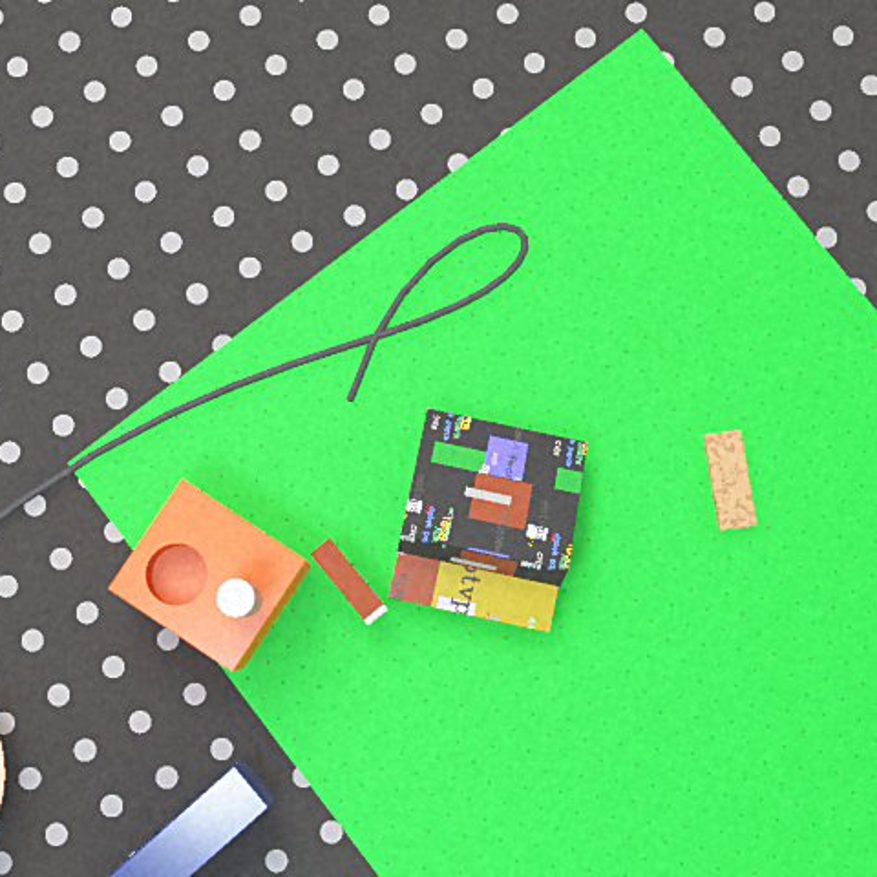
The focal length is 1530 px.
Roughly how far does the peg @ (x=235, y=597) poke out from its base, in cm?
6
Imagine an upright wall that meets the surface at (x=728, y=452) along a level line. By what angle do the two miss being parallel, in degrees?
90
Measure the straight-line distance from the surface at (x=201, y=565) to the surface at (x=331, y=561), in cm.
7
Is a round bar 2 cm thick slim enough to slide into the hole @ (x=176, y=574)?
Yes.
